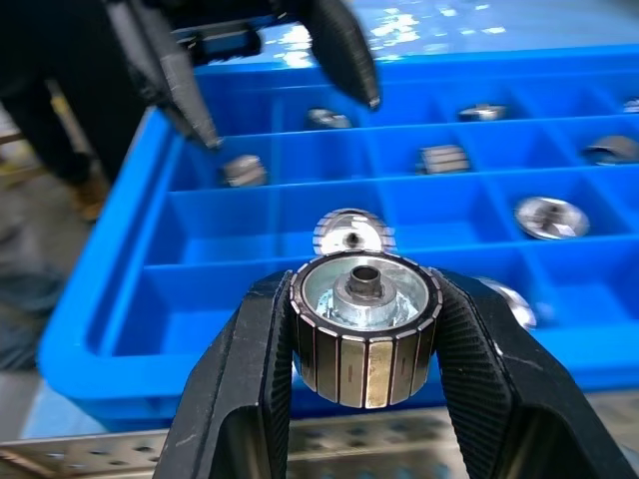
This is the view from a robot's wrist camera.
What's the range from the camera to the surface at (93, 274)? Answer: I'd say 13.9 cm.
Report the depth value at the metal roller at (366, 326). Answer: Estimated at 7.6 cm.
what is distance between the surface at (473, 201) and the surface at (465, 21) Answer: That's roughly 37.2 cm.
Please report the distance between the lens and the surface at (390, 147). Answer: About 23.0 cm from the camera.
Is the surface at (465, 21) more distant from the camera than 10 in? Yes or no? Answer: yes
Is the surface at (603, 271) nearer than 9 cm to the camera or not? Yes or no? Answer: no
